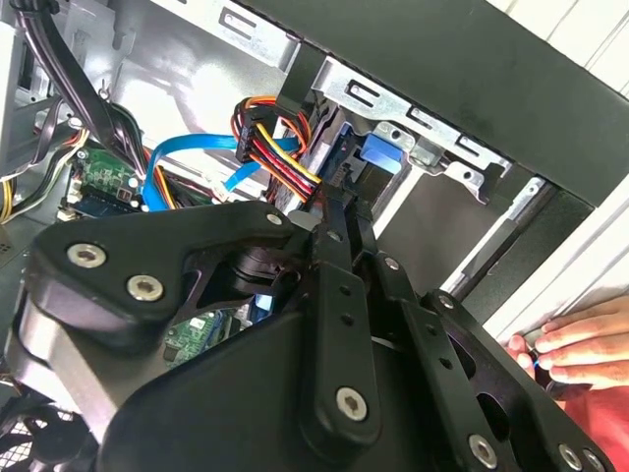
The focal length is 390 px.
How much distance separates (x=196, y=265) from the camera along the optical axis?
0.091 meters

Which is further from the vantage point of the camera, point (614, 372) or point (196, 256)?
point (614, 372)

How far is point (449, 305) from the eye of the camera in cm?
12.4

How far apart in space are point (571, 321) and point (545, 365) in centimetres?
5.3

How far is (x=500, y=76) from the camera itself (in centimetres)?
13.0

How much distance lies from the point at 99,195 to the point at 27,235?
0.248 feet

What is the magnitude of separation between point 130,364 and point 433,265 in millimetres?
174

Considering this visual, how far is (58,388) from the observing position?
0.248 feet

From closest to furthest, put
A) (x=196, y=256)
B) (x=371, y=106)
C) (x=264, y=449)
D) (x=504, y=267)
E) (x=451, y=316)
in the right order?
1. (x=264, y=449)
2. (x=196, y=256)
3. (x=451, y=316)
4. (x=371, y=106)
5. (x=504, y=267)

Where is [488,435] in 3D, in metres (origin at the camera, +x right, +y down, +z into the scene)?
(0.033, 0.037, 0.071)

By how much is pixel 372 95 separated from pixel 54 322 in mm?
116

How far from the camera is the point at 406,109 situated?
13.9cm

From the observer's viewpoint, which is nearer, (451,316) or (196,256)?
(196,256)

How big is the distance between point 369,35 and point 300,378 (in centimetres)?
10.6

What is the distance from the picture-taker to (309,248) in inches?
4.59

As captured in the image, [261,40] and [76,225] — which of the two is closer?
[76,225]

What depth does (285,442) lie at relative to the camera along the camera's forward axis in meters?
0.062

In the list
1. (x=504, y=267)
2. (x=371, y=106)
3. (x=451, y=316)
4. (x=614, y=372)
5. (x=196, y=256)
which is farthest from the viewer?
(x=614, y=372)

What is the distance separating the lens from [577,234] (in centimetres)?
36.5

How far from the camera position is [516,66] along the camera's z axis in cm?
12.9

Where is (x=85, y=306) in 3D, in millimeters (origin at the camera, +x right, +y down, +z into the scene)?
(-39, 12, 66)

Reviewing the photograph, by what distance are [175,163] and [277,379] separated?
0.288 meters

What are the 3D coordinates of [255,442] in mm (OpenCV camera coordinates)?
(-9, 32, 60)
